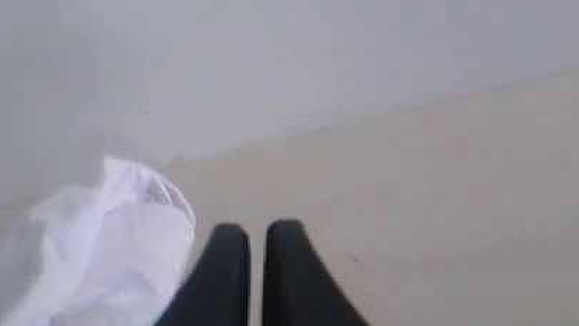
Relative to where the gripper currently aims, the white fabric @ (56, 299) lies 4.8 inches to the left and 8.0 inches down.
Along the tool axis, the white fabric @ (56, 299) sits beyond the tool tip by 10.2 inches.
